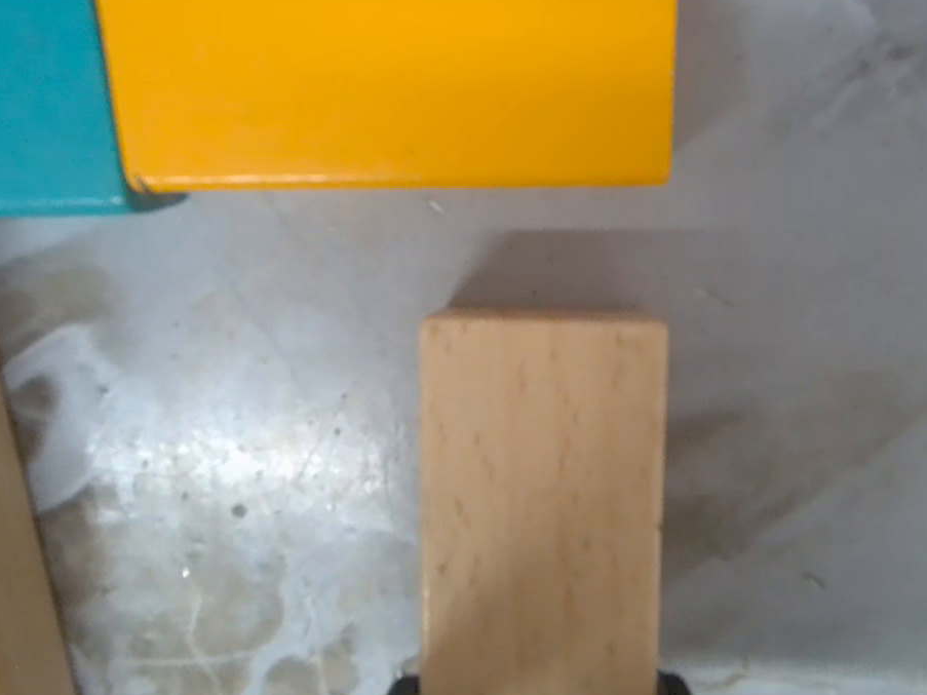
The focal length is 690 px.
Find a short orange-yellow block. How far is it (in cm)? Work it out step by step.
Pixel: (406, 30)
Edge pixels: (103, 37), (675, 26)
Span in the image = √((675 - 103)² + (37 - 26)²) = 572 px
Physical span ≈ 6.0 cm
Depth = focal length × physical span / span in the image = 690 × 6.0 / 572 = 7.2 cm
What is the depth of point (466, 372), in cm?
8.0
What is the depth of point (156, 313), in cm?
9.6
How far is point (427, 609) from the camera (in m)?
0.083
